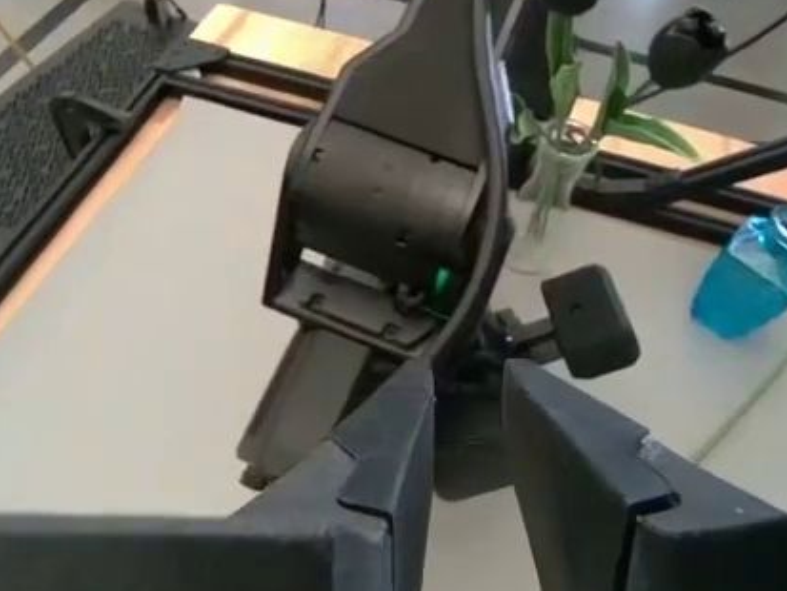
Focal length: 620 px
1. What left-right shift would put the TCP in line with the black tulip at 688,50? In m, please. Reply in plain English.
Best guess: 0.12 m to the right.
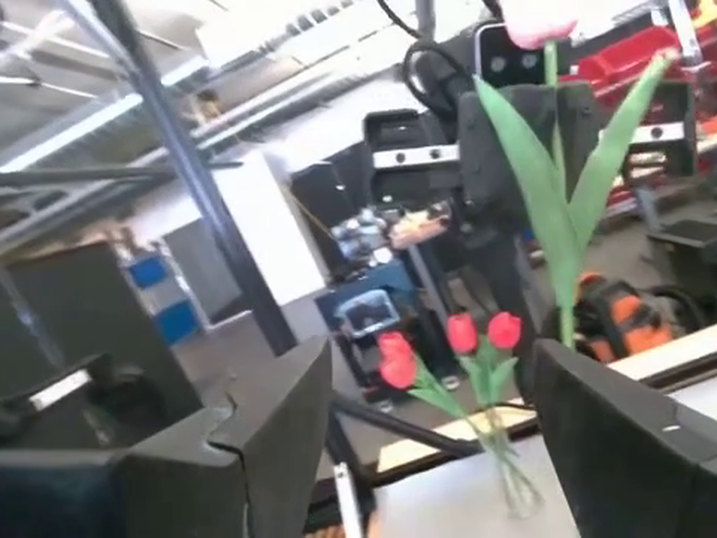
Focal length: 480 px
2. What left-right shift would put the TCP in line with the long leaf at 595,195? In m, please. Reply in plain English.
Best guess: 0.08 m to the right.
